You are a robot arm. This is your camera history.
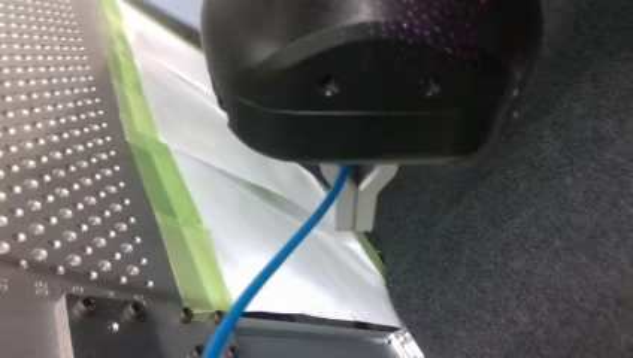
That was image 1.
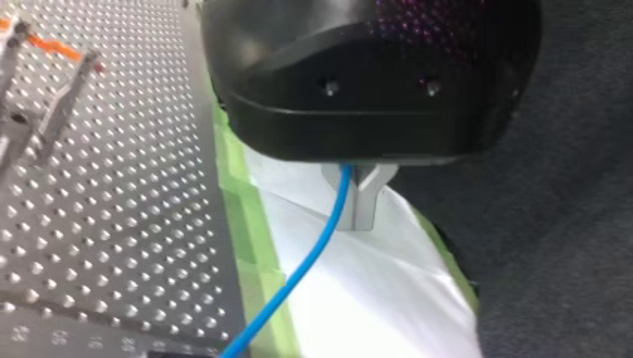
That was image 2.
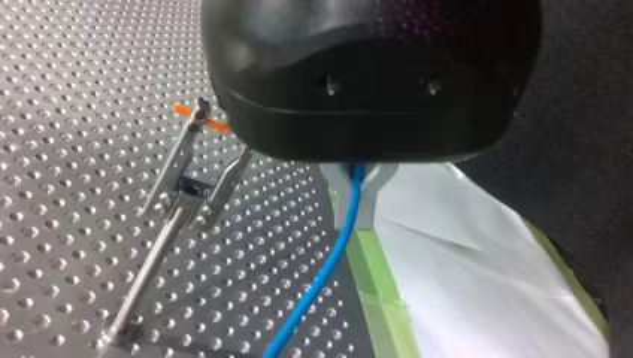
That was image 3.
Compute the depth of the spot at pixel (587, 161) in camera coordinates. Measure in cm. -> Its depth is about 70.4 centimetres.
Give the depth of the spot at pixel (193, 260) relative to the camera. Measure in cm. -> Around 33.4 centimetres.
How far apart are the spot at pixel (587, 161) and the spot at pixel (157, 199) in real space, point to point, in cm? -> Best guess: 69.9 centimetres.
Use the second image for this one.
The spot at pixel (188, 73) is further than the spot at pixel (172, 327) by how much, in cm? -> About 27.7 centimetres further away.
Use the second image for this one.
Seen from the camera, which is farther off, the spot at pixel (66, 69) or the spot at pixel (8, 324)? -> The more distant is the spot at pixel (66, 69).
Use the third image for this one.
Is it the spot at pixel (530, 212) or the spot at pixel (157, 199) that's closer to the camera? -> The spot at pixel (157, 199) is in front.
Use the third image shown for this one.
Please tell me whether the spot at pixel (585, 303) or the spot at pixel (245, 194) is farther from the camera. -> The farther one is the spot at pixel (585, 303).
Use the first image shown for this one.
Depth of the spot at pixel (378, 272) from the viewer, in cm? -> About 70.0 centimetres from the camera.
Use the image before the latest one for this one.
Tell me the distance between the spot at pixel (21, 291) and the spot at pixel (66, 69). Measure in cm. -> My estimate is 25.2 centimetres.
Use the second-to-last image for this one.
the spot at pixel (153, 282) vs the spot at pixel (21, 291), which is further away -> The spot at pixel (153, 282) is further away.
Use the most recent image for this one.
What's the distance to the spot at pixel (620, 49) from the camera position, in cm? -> The camera is 65.6 centimetres from the spot at pixel (620, 49).
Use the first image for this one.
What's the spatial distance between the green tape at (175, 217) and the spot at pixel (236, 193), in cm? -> It's about 13.6 centimetres.
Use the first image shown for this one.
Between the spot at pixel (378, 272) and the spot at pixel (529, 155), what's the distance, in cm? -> Straight line: 27.5 centimetres.
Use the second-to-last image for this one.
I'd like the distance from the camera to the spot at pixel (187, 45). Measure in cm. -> It's about 64.9 centimetres away.
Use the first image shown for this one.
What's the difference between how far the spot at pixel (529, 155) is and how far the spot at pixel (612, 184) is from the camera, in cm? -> My estimate is 7.4 centimetres.
